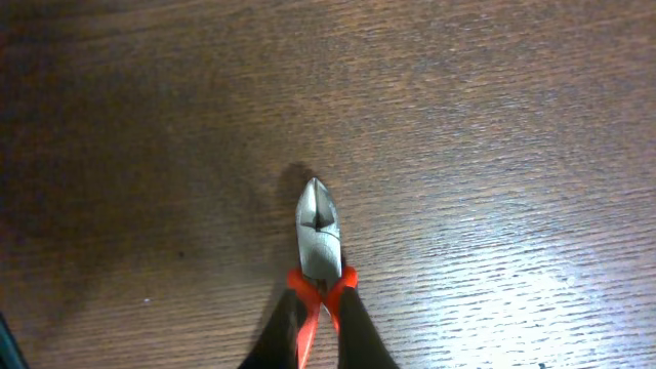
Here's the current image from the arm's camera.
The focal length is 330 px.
Compute the displacement from the fingertips to the pliers in the end-effector frame. I need it in m. Answer: 0.001 meters left, 0.000 meters up, 0.009 meters forward
